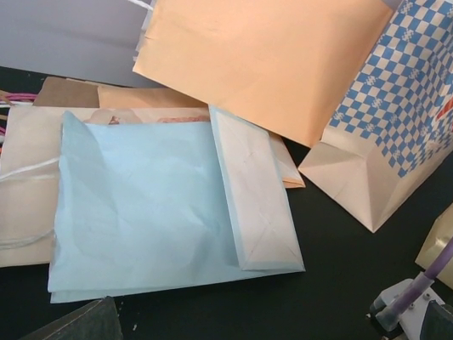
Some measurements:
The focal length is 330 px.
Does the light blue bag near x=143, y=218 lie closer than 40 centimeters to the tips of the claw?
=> yes
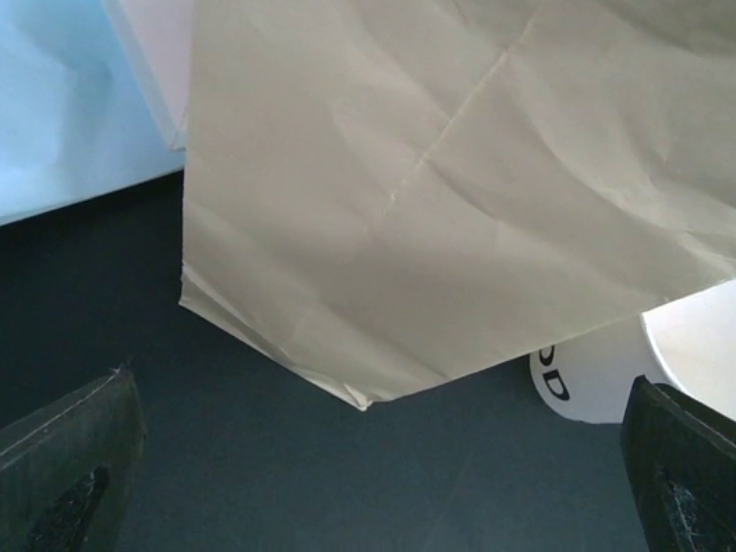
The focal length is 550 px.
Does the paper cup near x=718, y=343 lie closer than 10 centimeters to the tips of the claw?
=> no
